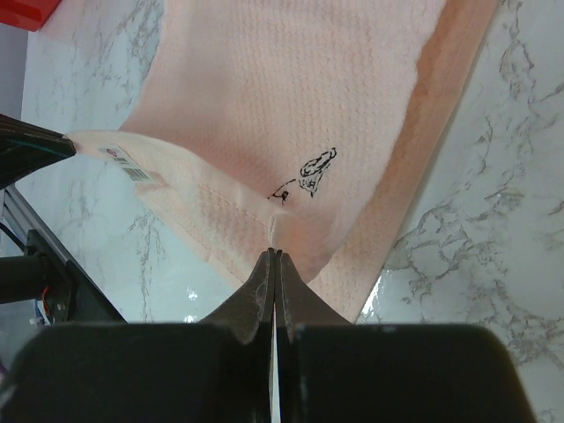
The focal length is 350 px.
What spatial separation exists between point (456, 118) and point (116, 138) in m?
0.217

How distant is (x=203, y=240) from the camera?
0.264m

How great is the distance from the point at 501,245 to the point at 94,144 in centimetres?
26.9

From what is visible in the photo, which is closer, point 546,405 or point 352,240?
point 546,405

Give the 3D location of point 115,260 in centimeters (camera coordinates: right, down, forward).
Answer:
(-17.8, 5.2, 37.2)

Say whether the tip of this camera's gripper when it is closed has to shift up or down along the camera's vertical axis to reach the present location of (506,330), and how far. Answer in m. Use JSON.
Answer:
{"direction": "down", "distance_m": 0.028}

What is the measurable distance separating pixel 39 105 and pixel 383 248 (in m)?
0.604

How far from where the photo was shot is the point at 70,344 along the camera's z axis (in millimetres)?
33

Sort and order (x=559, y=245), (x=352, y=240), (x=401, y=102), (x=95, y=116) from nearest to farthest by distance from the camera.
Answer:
(x=559, y=245)
(x=401, y=102)
(x=352, y=240)
(x=95, y=116)

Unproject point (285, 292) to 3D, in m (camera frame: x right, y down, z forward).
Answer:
(0.002, 0.023, 0.098)

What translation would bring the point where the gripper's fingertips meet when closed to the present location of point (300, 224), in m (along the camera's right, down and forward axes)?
(0.012, -0.014, 0.036)

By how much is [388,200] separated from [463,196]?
3.5 centimetres

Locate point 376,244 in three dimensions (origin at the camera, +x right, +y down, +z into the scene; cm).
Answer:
(5.0, 1.7, 17.8)

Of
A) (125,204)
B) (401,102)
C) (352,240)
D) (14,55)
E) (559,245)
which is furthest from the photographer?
(14,55)

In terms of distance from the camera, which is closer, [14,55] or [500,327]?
[500,327]

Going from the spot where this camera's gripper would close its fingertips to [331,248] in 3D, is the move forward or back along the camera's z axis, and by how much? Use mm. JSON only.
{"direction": "forward", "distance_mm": 29}

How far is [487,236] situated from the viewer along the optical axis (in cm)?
14.6

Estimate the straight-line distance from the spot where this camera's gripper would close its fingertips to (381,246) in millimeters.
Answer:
60

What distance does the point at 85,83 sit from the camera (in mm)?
423

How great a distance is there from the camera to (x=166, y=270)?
307 mm

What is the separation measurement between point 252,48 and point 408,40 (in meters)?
0.103

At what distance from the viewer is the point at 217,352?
1.33 inches

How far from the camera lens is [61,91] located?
0.480 meters

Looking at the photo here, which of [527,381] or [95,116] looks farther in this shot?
[95,116]

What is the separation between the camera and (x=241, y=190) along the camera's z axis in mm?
202

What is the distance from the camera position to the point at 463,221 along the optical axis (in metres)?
0.152

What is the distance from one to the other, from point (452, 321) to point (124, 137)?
23.1 cm
